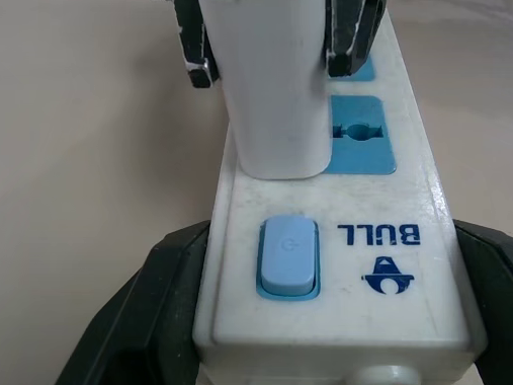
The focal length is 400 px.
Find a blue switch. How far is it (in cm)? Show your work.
Location: (289, 255)
Edges: (258, 256), (317, 256)
Span in pixels = 317 - 258 = 59 px
Actual span ≈ 1.2 cm
Distance from the camera = focal length · actual span / span in pixels = 400 · 1.2 / 59 = 8.1 cm
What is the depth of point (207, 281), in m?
0.083
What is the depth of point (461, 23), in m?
0.228
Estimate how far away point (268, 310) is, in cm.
7.8
